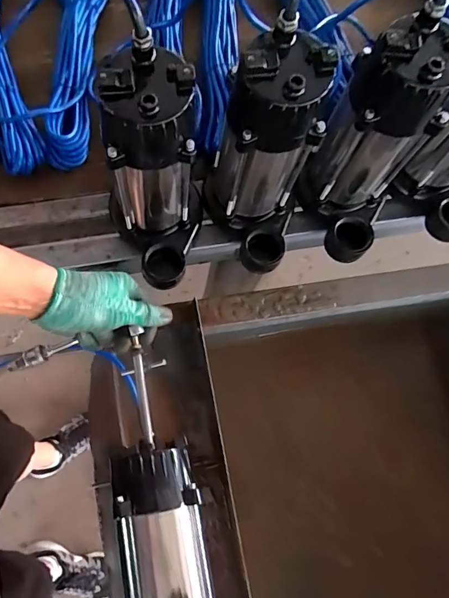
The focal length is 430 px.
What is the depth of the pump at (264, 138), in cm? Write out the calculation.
Edge pixels: (297, 19), (239, 255)
Actual size ~ 27.7 cm
Size in the image = sqrt((297 - 239)**2 + (255 - 19)**2) = 243 px
Depth = focal length * actual size / size in the image = 430 * 27.7 / 243 = 49.0 cm
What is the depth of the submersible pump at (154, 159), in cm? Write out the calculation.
Edge pixels: (134, 30), (162, 290)
Actual size ~ 28.9 cm
Size in the image = sqrt((162 - 134)**2 + (290 - 30)**2) = 262 px
Depth = focal length * actual size / size in the image = 430 * 28.9 / 262 = 47.4 cm
